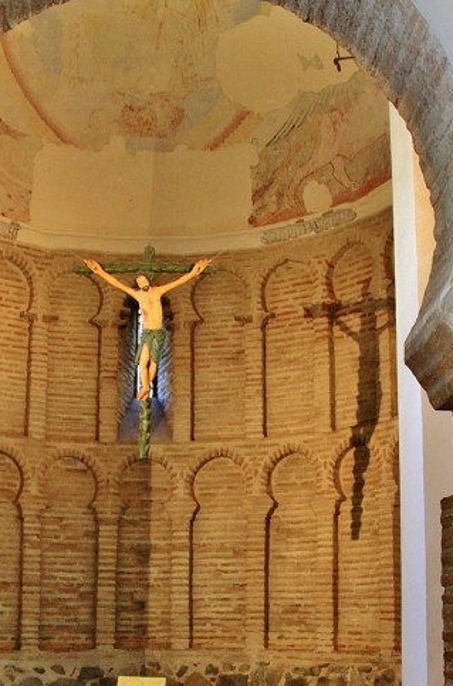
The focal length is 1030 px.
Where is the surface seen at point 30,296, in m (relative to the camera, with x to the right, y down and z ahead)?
(-2.59, -0.61, 13.64)

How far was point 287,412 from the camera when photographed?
13085mm

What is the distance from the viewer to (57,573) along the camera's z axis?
42.6 ft

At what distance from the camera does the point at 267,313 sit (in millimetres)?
13518

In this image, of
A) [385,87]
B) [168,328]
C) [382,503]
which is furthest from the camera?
[168,328]

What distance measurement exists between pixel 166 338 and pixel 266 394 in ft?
5.03

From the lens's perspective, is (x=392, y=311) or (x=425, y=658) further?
(x=392, y=311)

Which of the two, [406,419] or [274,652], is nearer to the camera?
[406,419]

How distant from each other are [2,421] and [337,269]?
466cm

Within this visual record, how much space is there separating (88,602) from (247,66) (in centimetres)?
698

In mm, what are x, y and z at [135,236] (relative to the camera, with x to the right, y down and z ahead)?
(-1234, -1419, 14101)

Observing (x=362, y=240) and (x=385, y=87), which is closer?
(x=385, y=87)

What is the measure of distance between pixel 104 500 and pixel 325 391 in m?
3.23

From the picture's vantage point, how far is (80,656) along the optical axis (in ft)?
41.7

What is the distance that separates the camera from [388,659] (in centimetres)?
1115

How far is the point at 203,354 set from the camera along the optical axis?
13764mm

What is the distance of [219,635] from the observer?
12701 mm

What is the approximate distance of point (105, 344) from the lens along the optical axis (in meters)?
13.9

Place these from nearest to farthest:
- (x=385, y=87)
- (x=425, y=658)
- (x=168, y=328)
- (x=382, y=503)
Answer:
(x=385, y=87)
(x=425, y=658)
(x=382, y=503)
(x=168, y=328)

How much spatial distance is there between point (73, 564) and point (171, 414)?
2361 mm

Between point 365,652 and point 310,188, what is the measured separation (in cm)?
573

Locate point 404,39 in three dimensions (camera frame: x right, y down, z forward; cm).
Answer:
(76, -129, 462)

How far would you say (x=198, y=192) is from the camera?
1407cm
